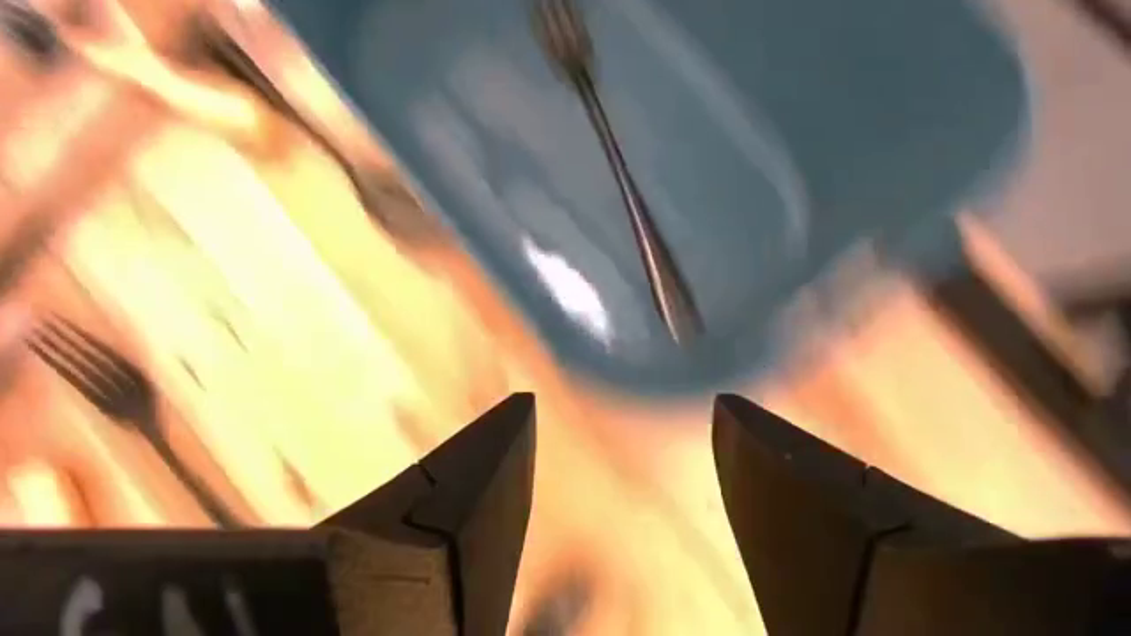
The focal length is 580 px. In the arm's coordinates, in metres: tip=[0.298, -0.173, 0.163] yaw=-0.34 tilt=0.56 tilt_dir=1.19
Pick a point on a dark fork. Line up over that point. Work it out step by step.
Dark fork: at (103, 377)
Spot straight below the gripper: (587, 428)
Offset right in the picture: about -0.230 m
Offset up in the picture: about 0.021 m
Picture right, in the arm's axes = (cos(yaw), sin(yaw)) = (cos(-0.34), sin(-0.34)) = (0.943, -0.333)
Picture up, in the arm's axes = (-sin(yaw), cos(yaw)) = (0.333, 0.943)
Move = offset right * picture right + offset up * picture up = -0.230 * (0.943, -0.333) + 0.021 * (0.333, 0.943) = (-0.210, 0.096) m
Goal = tip + move = (0.298, -0.173) + (-0.210, 0.096) = (0.088, -0.077) m
Distance to move = sqrt((-0.210)^2 + 0.096^2) = 0.231 m
Already lined up (within 0.02 m)? 0.231 >= 0.02, so no
